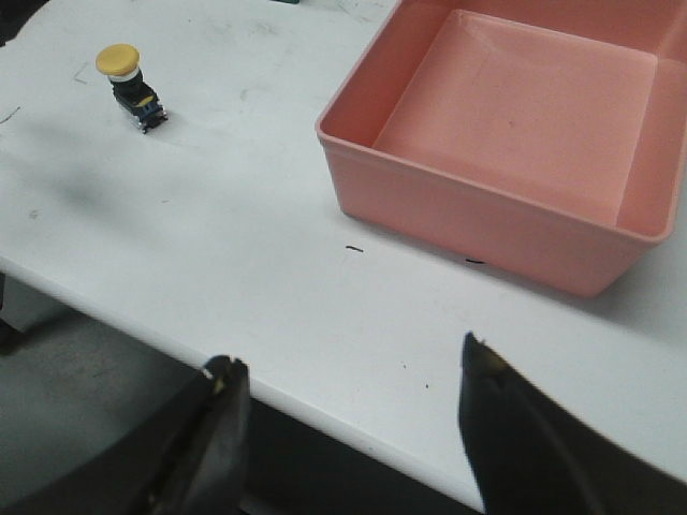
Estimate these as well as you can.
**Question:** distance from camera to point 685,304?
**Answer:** Looks like 39.8 centimetres.

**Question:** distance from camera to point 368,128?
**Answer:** Looks like 47.0 centimetres.

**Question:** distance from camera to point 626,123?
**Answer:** Looks like 49.0 centimetres.

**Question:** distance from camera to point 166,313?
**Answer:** Looks like 41.7 centimetres.

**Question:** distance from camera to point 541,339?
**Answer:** Looks like 38.9 centimetres.

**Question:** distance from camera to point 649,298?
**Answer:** Looks like 40.2 centimetres.

